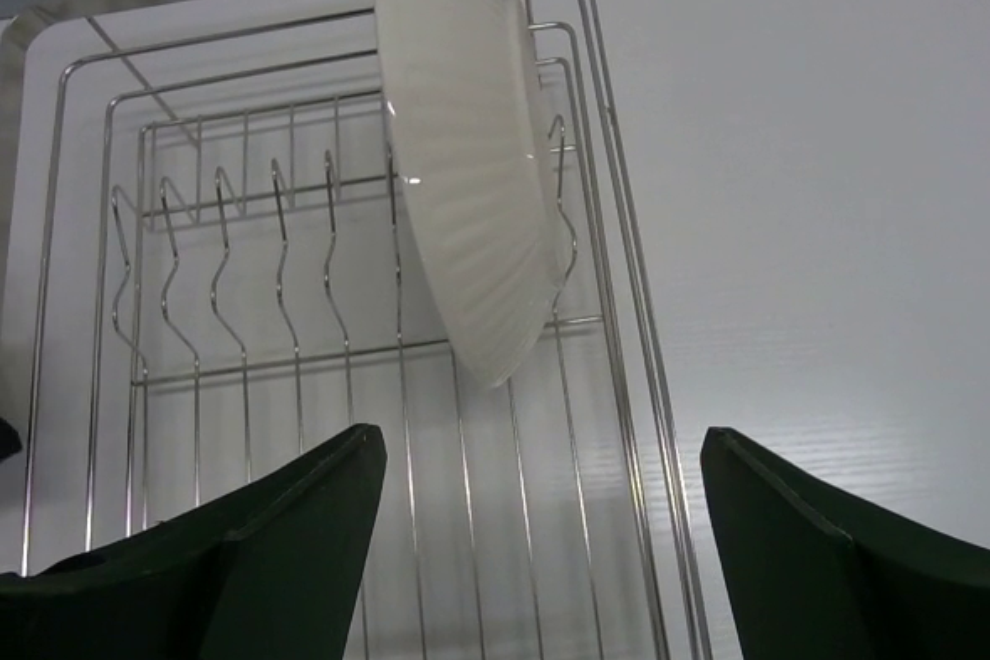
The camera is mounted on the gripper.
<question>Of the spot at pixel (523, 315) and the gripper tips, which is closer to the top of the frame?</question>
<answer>The spot at pixel (523, 315).</answer>
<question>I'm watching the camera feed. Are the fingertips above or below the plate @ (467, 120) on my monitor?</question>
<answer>Below.</answer>
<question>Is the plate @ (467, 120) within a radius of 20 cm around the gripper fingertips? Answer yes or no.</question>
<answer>Yes.</answer>
